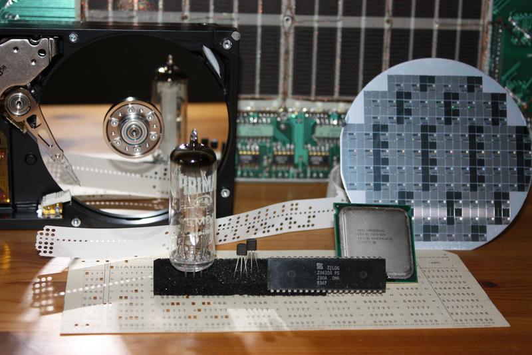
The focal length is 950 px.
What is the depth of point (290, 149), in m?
0.55
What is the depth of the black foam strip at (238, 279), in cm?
41.5
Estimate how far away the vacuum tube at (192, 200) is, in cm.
43.8
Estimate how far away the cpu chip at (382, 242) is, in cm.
44.3
